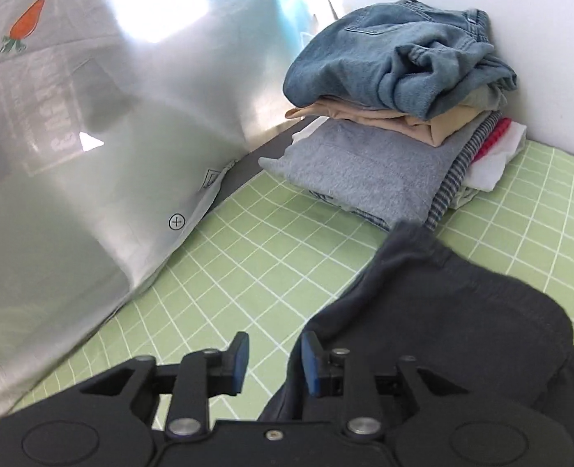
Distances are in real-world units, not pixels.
[INFO] distant one of point (447, 217), point (448, 92): point (447, 217)
[INFO] d(point (448, 92), point (447, 217)): 0.169 m
[INFO] closer to camera (point (134, 122) vs point (251, 252)): point (134, 122)
